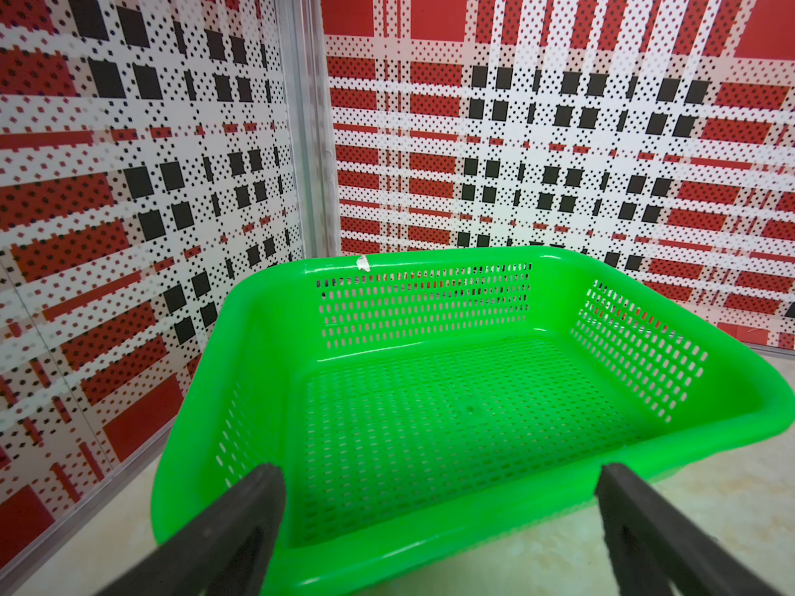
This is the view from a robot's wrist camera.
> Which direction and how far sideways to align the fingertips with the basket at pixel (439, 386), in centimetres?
right: 0.5 cm
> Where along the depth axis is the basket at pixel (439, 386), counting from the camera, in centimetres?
33.1 cm
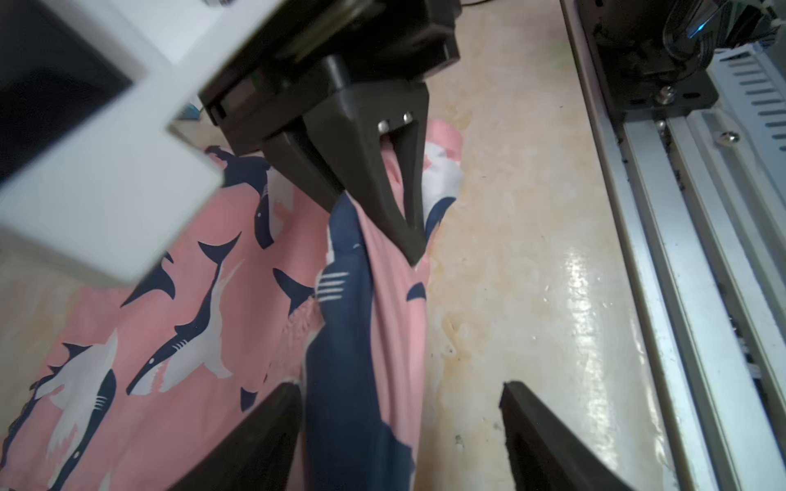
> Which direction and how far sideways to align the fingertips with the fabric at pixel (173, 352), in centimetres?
left: 18.6 cm
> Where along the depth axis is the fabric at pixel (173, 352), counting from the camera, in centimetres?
23.0 cm
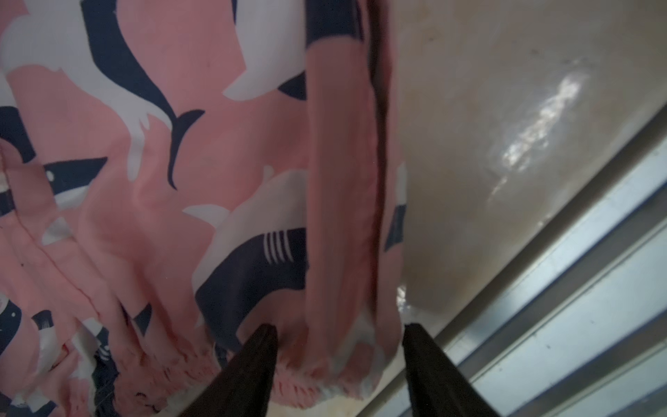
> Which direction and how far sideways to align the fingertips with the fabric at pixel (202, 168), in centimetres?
left: 6.5 cm
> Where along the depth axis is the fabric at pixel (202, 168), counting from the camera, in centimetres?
11.4 cm
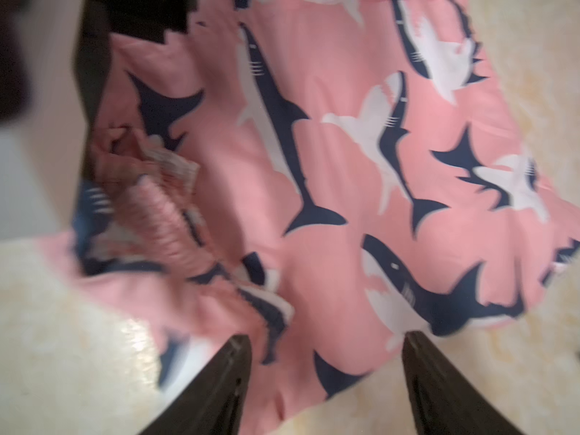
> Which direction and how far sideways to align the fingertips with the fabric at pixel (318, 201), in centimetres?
left: 0.5 cm
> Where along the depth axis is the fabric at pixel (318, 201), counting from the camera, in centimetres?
20.0 cm
